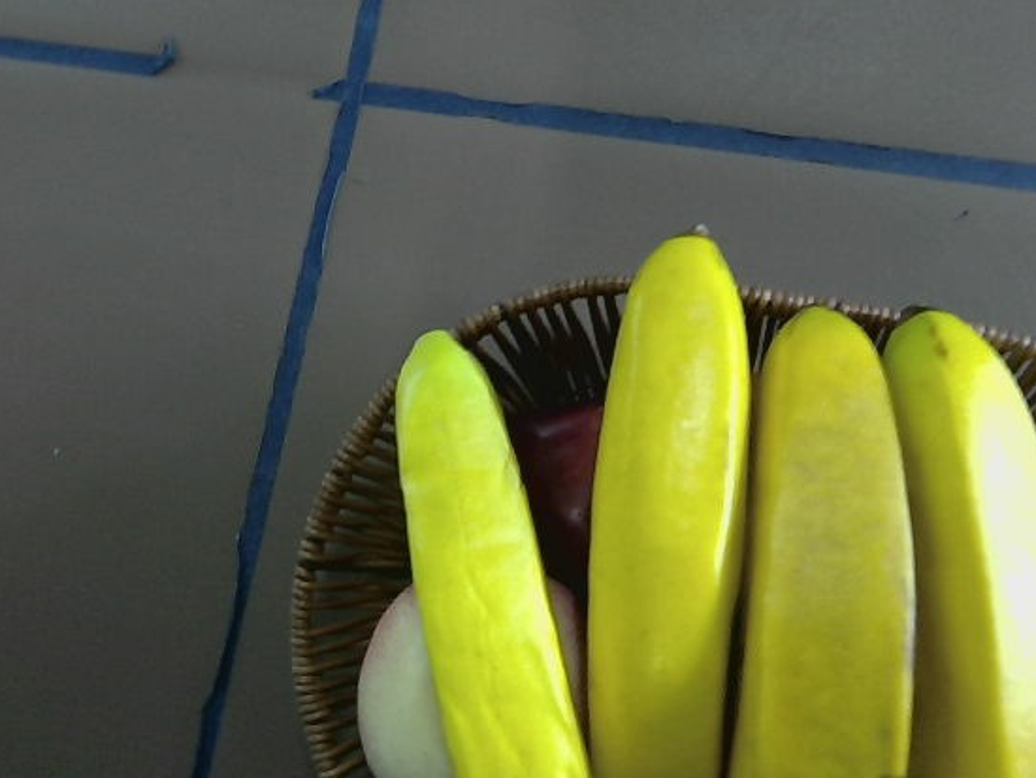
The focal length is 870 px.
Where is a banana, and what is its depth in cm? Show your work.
Location: (829, 588)
Edges: (751, 540), (911, 551)
Span in the image = sqrt((911 - 751)^2 + (551 - 540)^2) = 160 px
Physical span ≈ 3.8 cm
Depth = focal length * physical span / span in the image = 870 * 3.8 / 160 = 20.7 cm
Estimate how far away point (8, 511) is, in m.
0.37
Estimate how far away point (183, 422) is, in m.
0.36
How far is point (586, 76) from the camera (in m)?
0.35
